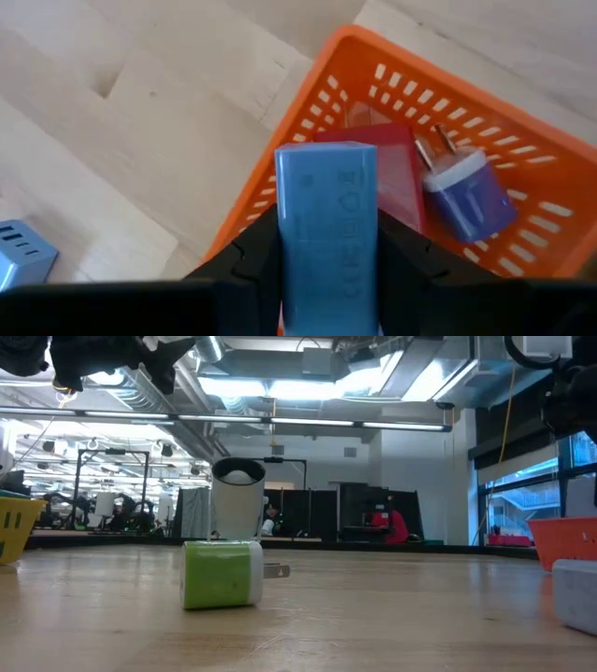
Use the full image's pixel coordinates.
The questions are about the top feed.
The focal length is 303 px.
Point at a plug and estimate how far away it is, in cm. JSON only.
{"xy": [462, 187], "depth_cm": 12.5}
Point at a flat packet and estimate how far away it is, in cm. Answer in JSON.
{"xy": [397, 173], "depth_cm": 11.2}
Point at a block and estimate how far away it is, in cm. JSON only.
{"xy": [329, 232], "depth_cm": 7.7}
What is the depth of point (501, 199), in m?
0.124
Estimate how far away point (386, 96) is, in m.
0.149
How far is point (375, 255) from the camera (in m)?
0.083
